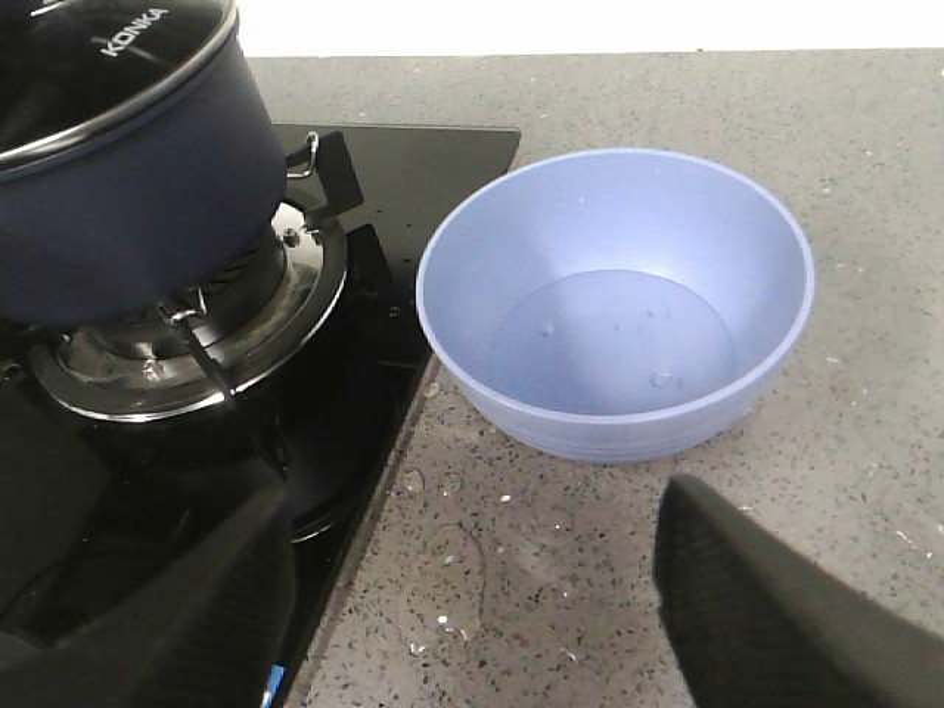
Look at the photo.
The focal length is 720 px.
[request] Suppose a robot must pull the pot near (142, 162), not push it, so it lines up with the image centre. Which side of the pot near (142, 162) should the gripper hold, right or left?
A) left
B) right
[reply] B)
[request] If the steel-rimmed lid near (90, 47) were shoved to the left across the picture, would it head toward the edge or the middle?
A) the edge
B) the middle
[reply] A)
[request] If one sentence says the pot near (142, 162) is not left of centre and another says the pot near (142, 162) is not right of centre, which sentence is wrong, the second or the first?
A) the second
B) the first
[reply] B)
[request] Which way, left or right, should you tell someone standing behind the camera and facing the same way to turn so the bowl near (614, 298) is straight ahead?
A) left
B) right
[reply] B)
